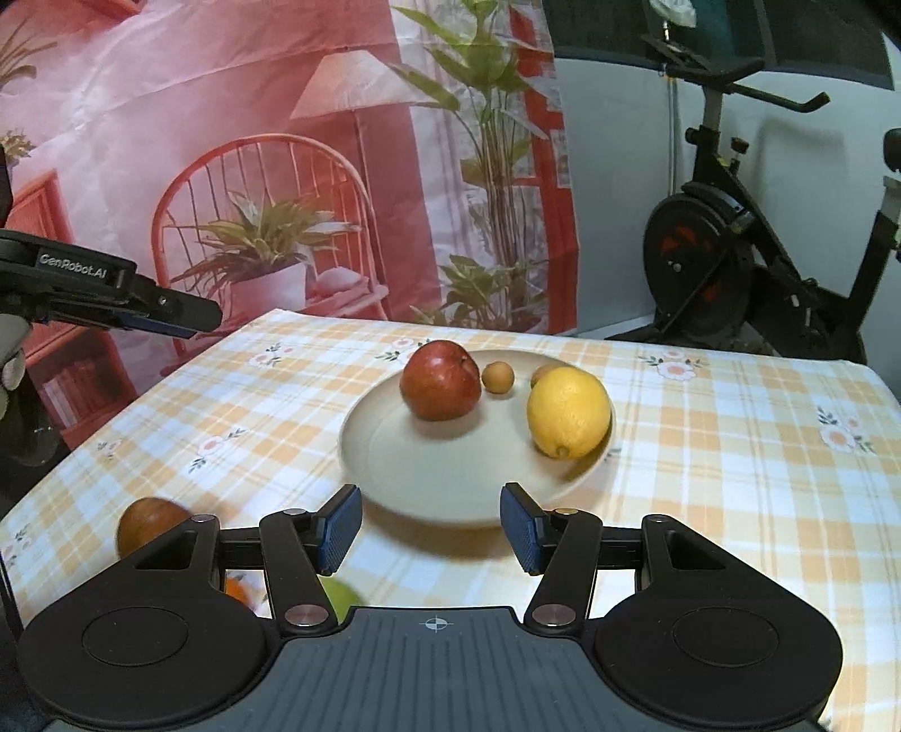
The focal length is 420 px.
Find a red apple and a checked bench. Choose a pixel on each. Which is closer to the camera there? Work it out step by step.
Red apple: at (441, 380), depth: about 30.3 cm
Checked bench: at (732, 479), depth: about 22.4 cm
Compare the depths: 22.4 < 30.3
Answer: checked bench
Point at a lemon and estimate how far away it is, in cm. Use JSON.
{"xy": [567, 413], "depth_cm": 25.2}
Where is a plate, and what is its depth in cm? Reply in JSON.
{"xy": [361, 445], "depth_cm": 31.2}
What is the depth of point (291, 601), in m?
0.061
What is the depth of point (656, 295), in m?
1.282
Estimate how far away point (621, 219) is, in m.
1.281
